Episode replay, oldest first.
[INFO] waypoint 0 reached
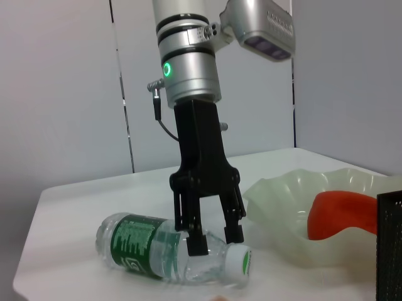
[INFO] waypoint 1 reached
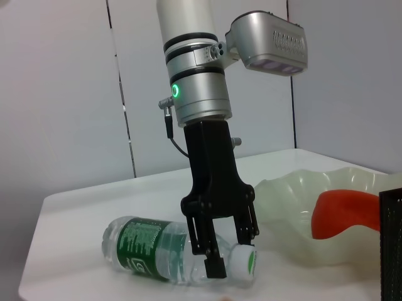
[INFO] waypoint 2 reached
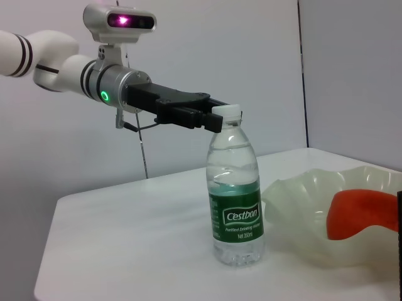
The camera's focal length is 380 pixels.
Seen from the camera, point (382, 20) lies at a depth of 0.67 m.
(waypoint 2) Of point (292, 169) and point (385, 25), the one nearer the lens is point (385, 25).
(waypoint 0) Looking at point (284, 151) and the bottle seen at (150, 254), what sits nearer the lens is the bottle seen at (150, 254).
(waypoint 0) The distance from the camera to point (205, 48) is 0.35 m.
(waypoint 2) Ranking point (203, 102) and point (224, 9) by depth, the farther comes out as point (224, 9).
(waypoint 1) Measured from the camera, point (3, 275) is 0.83 m away.
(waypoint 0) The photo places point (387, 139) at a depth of 0.68 m.
